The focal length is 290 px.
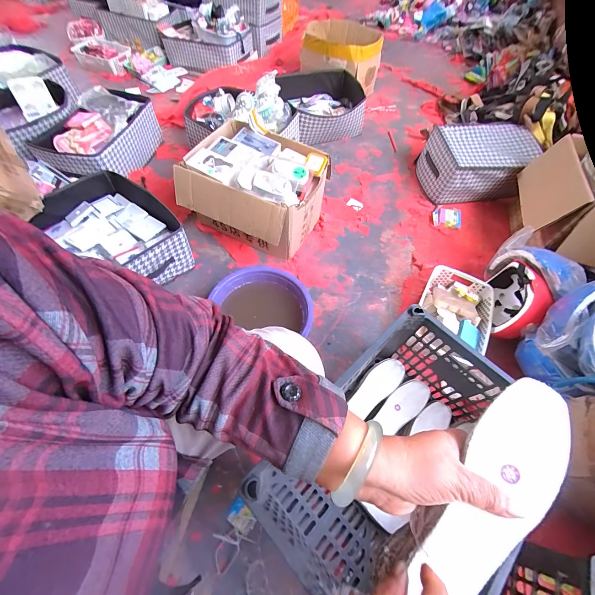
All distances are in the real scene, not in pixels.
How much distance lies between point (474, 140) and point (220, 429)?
4.562 feet

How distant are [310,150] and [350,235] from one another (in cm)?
34.3

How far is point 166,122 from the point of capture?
1571mm

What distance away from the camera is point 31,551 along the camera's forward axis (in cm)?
15.1

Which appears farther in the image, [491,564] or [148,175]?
[148,175]

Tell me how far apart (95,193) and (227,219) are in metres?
0.552

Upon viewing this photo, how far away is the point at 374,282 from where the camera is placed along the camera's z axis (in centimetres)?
99.8

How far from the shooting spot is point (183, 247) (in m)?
0.899

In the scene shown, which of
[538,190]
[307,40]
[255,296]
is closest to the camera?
[255,296]

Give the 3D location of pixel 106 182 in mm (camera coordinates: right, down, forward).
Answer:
(-667, -402, 997)

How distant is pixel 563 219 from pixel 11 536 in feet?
3.995

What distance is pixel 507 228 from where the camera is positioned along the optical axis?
3.751 ft

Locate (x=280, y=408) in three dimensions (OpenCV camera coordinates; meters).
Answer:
(-0.015, 0.098, 0.261)

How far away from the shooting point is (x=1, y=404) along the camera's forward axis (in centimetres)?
14.4

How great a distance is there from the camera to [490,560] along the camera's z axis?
24.5 centimetres

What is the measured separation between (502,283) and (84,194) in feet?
4.866

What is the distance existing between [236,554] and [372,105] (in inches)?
76.52

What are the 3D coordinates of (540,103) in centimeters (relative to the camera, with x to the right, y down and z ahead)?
(100.0, -80.2, 116.0)

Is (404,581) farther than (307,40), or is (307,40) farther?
(307,40)

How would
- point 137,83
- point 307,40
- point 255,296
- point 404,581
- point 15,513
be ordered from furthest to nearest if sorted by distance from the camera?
point 137,83
point 307,40
point 255,296
point 404,581
point 15,513

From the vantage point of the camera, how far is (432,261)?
3.444ft

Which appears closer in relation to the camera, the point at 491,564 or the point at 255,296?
the point at 491,564

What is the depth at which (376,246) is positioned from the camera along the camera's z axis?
3.560 feet
